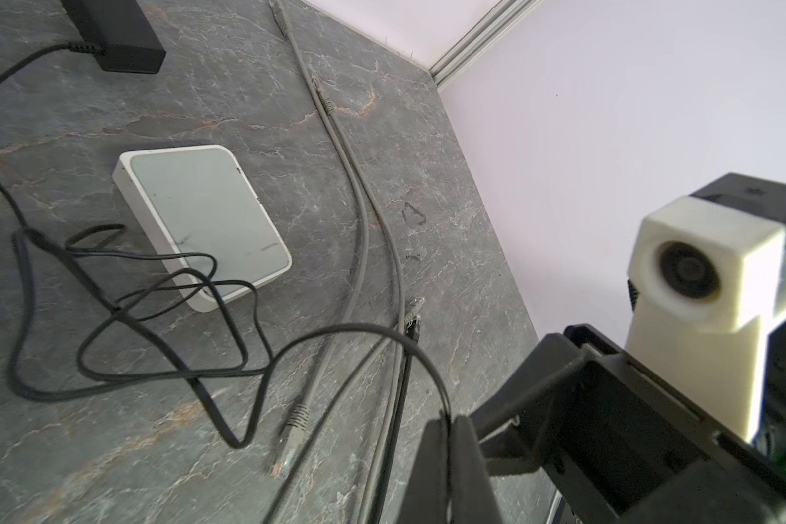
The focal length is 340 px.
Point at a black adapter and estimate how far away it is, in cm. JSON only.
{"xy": [102, 7], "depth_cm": 22.5}
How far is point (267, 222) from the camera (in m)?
0.26
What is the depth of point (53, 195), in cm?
19.3
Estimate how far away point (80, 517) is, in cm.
15.9
